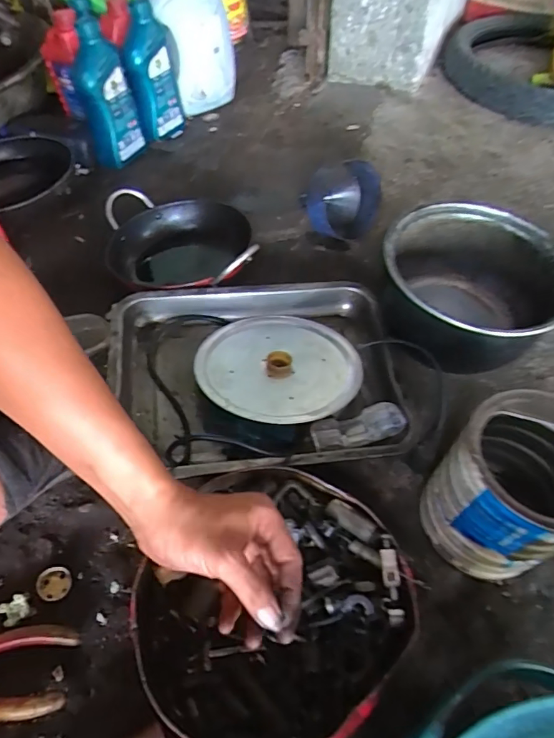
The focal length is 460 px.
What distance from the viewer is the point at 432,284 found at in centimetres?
70.7

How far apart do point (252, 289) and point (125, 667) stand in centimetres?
45.2

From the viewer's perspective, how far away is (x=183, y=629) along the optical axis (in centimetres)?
44.2

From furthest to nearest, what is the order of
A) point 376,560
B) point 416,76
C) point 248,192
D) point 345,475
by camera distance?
point 416,76
point 248,192
point 345,475
point 376,560

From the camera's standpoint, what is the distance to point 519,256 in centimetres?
67.3

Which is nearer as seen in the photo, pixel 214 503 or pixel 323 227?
pixel 214 503

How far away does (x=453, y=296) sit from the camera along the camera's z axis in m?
0.71

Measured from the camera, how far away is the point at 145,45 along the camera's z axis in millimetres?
875

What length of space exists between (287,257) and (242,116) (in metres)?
0.51

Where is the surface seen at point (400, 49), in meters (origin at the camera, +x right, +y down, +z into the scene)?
(0.267, -0.694, 1.002)

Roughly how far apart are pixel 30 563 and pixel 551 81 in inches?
54.27

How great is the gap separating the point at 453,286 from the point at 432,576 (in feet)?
1.40

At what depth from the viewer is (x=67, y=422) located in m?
0.34

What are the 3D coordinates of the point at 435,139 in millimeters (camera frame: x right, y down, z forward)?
(328, -475, 955)

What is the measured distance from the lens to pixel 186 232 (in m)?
0.77

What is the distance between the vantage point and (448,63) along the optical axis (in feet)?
3.92

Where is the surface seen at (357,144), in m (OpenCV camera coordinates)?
(0.161, -0.449, 0.926)

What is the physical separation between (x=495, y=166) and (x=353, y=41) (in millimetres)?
460

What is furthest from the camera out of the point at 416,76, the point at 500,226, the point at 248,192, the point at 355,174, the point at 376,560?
the point at 416,76

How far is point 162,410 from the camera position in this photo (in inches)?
22.25

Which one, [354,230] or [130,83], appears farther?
[130,83]

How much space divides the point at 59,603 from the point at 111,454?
224 mm

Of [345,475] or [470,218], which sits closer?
[345,475]
